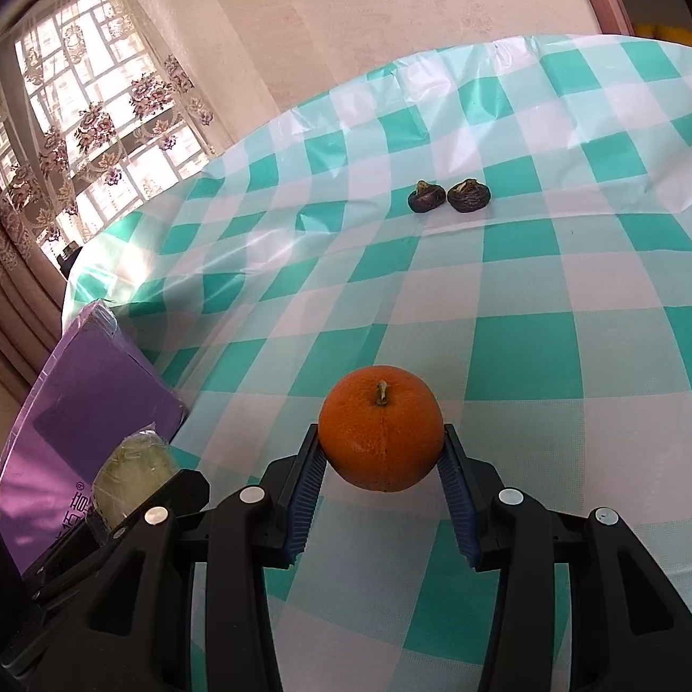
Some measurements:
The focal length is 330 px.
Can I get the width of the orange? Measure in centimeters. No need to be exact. 4 cm
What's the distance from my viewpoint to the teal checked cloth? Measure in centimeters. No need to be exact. 14 cm
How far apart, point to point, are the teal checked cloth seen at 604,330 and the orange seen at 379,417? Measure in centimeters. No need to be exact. 13 cm
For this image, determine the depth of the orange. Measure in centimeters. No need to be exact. 10 cm
